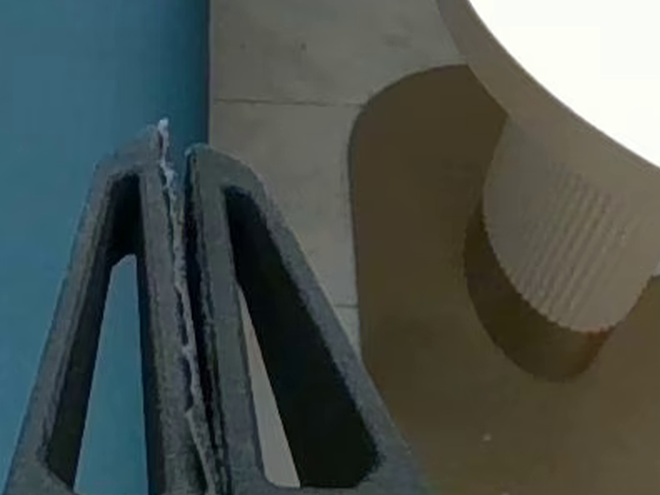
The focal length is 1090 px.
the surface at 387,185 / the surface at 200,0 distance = 52.0 cm
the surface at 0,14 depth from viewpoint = 82.7 cm
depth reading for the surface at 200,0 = 91.2 cm
